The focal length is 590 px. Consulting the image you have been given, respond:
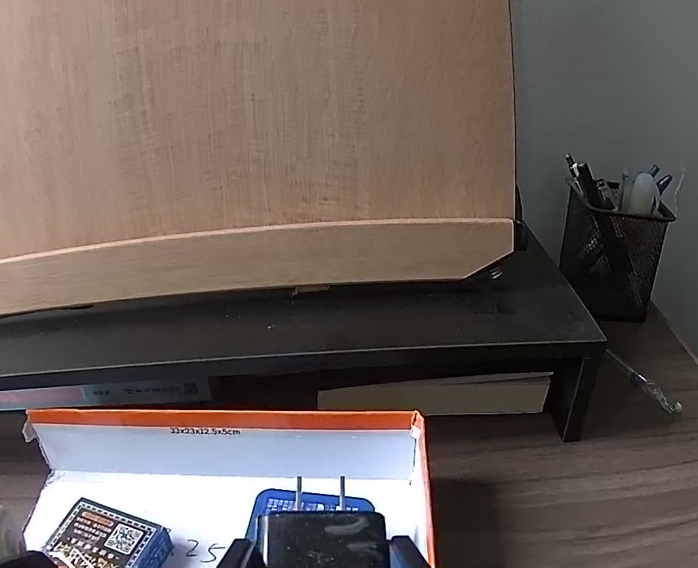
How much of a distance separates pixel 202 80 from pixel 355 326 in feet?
0.549

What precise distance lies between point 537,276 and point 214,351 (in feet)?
0.670

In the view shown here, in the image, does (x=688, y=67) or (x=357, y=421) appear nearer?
(x=357, y=421)

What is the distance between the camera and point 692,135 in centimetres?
47.5

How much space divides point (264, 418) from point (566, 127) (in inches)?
13.92

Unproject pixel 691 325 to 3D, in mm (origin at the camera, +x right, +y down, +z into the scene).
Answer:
(375, 28, 574)

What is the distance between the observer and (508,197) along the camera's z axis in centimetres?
34.9

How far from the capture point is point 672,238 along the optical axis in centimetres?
52.5

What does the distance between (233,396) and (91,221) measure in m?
0.140

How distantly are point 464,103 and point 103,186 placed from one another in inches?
8.57

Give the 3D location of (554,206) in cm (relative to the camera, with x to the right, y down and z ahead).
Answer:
(18.1, -7.4, 50.6)

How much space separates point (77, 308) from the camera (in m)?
0.343

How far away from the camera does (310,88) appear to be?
1.081 feet

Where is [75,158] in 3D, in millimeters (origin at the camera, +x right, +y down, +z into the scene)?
(-163, -83, 331)

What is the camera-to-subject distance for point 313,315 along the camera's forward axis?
32.9cm

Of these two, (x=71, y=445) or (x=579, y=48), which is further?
(x=579, y=48)

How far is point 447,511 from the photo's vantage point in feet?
0.980

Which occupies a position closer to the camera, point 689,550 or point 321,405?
point 689,550

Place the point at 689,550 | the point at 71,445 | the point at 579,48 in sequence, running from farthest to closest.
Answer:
the point at 579,48 > the point at 71,445 > the point at 689,550

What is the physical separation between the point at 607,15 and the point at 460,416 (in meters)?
0.350

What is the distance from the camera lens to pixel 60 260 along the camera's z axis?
33.0 cm

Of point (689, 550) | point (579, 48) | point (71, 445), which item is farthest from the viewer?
point (579, 48)

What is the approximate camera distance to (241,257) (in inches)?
13.26
